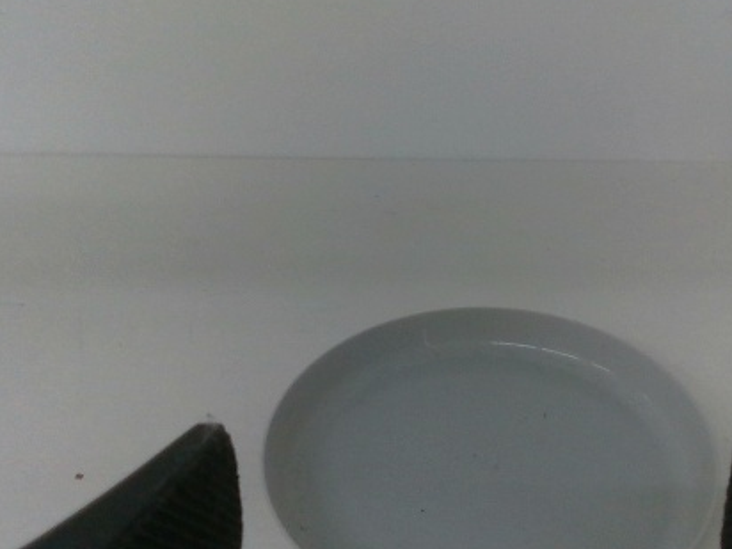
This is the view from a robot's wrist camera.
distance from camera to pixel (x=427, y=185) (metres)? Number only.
0.588
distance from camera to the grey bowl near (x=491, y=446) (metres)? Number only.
0.352
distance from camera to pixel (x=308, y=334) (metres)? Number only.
0.434
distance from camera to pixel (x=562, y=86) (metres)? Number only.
0.588
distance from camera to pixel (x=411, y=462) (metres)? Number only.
0.346
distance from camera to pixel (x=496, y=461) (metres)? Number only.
0.345
